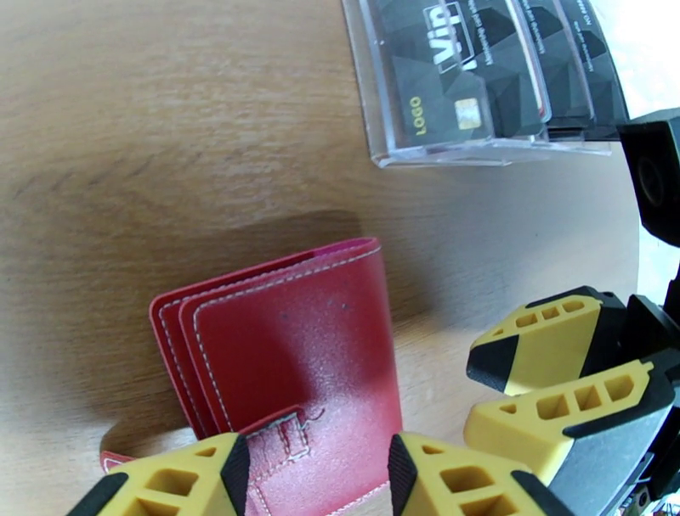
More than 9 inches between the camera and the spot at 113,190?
Nope.
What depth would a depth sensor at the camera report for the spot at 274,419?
4.0 inches.
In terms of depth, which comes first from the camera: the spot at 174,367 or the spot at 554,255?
The spot at 174,367.
